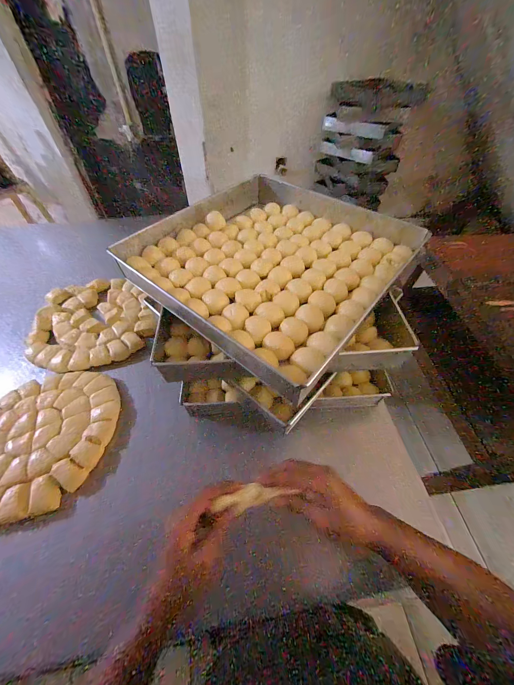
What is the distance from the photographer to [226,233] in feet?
1.690

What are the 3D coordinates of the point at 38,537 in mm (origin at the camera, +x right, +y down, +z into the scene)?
(-329, 292, 373)

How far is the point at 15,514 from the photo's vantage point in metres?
0.386

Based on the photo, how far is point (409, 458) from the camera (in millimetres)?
459

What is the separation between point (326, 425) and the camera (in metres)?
0.550

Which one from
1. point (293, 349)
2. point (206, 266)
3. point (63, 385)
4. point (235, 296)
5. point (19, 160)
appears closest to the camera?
point (293, 349)

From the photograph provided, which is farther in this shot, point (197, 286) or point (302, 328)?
point (197, 286)

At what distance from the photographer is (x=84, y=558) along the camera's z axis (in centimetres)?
36.5

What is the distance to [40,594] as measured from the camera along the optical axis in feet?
1.062

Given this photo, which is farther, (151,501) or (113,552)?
(151,501)

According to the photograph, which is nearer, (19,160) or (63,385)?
(63,385)

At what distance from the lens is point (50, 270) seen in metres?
1.406

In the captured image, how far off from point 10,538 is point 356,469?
1.939 ft

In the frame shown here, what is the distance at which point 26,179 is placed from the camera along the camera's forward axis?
1737mm

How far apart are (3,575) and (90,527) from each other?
0.100m

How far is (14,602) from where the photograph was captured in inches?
12.40

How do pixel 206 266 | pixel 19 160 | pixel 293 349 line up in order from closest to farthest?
pixel 293 349, pixel 206 266, pixel 19 160

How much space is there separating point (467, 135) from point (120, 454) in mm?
775

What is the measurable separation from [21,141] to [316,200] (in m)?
2.225

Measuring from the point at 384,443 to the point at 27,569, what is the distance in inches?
23.54

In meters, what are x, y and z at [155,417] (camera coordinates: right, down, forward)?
(-0.207, 0.153, 0.508)

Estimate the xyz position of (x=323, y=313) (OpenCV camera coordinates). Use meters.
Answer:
(0.106, -0.047, 0.397)

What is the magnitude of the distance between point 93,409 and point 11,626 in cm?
28.8
